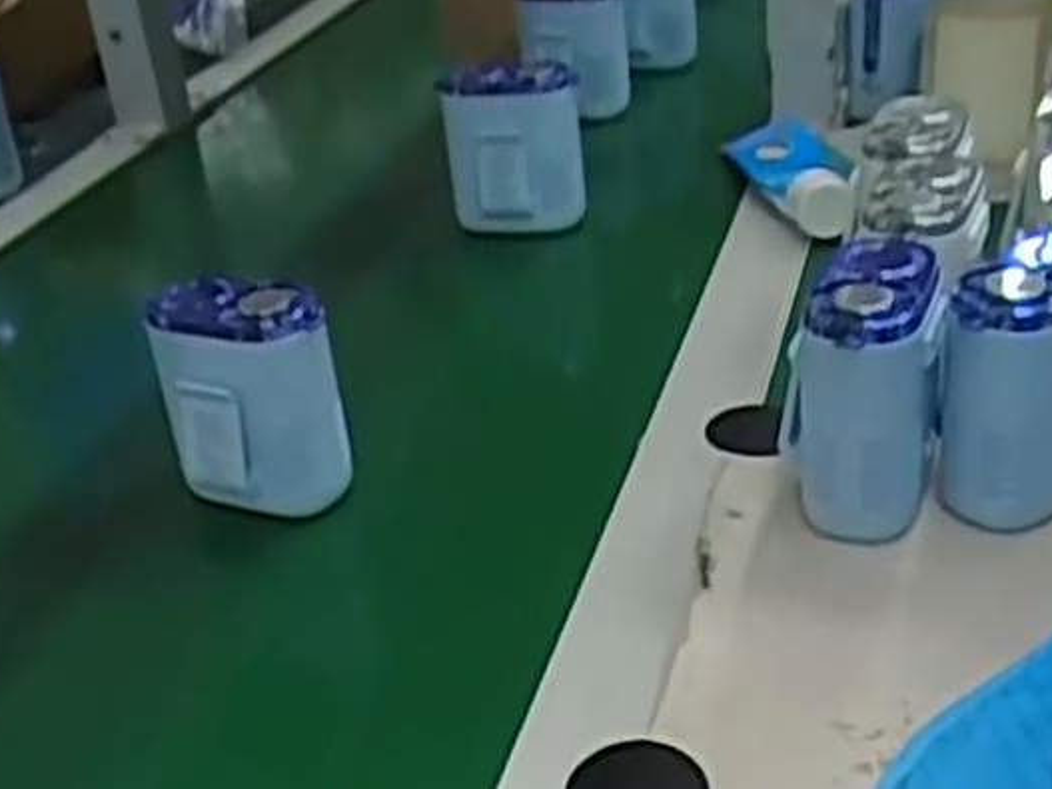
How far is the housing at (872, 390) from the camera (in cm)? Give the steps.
Edges: (878, 236), (849, 542)
Physical size: about 9.9 cm
Apparent size = sqrt((878 - 849)^2 + (542 - 236)^2) = 307 px
Focal length: about 1430 px
Depth = focal length * physical size / apparent size = 1430 * 9.9 / 307 = 46.1 cm
